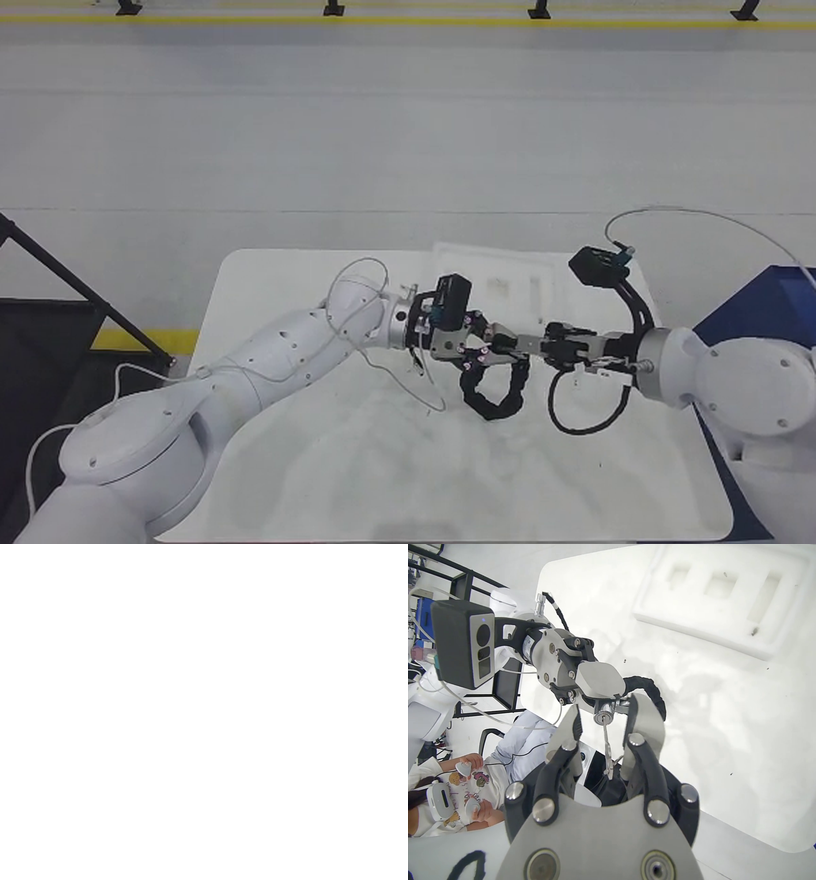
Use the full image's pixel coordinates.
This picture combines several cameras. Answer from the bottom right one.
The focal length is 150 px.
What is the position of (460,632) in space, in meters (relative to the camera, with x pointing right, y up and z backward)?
(-0.108, 0.055, -0.106)

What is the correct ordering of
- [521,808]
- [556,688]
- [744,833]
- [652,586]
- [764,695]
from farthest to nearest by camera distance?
[744,833] > [652,586] > [764,695] > [556,688] > [521,808]

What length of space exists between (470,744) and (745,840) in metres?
3.591

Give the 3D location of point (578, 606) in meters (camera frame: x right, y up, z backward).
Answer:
(-0.093, 0.333, -0.494)

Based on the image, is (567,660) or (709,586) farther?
(709,586)

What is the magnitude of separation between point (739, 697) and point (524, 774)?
912 mm

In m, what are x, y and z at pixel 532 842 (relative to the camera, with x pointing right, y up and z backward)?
(-0.024, -0.045, -0.047)

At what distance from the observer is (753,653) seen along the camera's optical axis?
0.270 m

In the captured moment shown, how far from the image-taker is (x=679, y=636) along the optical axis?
354 mm

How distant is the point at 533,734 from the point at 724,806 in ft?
2.627

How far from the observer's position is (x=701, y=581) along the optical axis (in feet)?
0.965

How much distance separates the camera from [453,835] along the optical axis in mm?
262

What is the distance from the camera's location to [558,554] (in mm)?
1264

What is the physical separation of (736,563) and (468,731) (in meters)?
3.553

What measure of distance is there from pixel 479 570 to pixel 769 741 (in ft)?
11.547

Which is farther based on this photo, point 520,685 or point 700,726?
point 520,685

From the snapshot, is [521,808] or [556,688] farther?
[556,688]

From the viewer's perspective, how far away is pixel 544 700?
0.607m

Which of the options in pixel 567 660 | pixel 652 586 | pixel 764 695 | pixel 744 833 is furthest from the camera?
pixel 744 833

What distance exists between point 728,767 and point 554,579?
78.9 centimetres

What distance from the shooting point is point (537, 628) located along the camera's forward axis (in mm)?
199

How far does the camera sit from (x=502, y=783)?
2.495 feet

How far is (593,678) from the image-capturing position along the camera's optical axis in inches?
5.63
